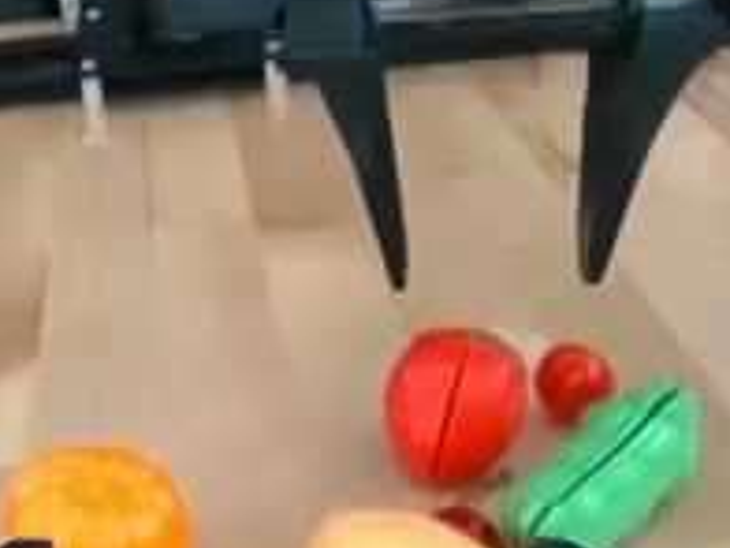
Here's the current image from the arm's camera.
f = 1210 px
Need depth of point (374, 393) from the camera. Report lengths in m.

0.427

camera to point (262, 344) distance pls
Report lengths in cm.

45.7

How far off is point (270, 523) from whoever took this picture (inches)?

14.3

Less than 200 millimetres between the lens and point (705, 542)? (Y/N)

N

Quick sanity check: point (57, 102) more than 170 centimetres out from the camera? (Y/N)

N

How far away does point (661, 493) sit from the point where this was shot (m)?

0.353

